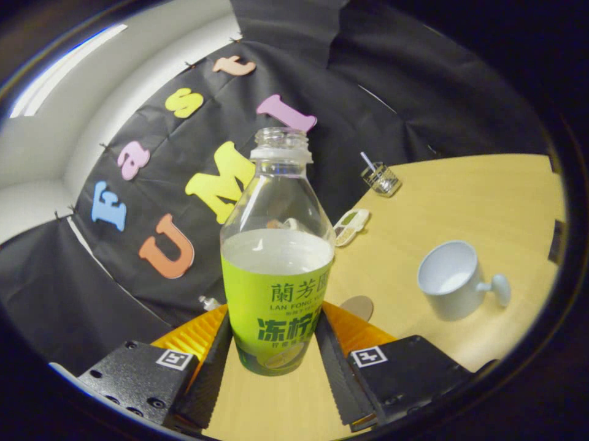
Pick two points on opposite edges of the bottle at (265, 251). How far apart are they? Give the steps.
Real span: about 5.4 cm
Edges: (221, 251), (334, 251)
Span in pixels = 334 - 221 = 113 px
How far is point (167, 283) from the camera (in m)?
0.857
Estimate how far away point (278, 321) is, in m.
0.088
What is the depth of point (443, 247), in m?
0.127
